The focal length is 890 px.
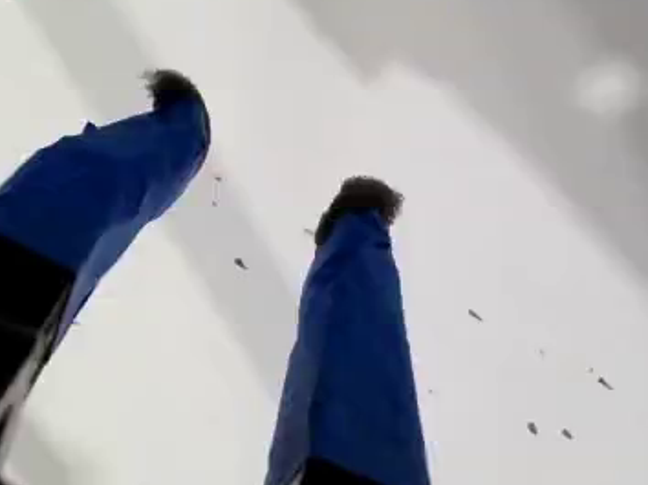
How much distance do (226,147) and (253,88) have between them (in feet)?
0.067

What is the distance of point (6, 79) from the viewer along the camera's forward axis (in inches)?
9.86

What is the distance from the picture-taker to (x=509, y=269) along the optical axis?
0.685ft

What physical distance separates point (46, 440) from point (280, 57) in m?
0.214

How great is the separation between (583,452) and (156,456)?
159 mm

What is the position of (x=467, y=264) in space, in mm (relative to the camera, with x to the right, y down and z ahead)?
(34, 5, 214)

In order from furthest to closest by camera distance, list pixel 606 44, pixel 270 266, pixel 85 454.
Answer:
1. pixel 85 454
2. pixel 270 266
3. pixel 606 44

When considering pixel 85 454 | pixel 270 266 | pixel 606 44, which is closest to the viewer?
pixel 606 44

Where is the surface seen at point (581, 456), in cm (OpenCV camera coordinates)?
(6.6, 5.5, 23.0)

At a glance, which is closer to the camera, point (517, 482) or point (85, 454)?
point (517, 482)

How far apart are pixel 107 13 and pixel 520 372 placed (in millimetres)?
136

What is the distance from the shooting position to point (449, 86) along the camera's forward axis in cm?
19.0

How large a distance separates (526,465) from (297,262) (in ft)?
0.271

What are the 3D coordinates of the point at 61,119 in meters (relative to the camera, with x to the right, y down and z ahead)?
(-0.073, -0.034, 0.249)

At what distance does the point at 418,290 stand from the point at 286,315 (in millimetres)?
44

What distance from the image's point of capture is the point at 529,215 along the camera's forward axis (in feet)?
0.652

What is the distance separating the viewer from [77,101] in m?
0.243

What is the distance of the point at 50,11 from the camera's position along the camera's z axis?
0.230 meters

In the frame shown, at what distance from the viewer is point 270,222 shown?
23.6cm

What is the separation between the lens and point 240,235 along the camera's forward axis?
9.57 inches

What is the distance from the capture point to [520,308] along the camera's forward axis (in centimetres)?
21.4

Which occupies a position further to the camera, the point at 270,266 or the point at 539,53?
the point at 270,266

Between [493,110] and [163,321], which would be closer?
[493,110]
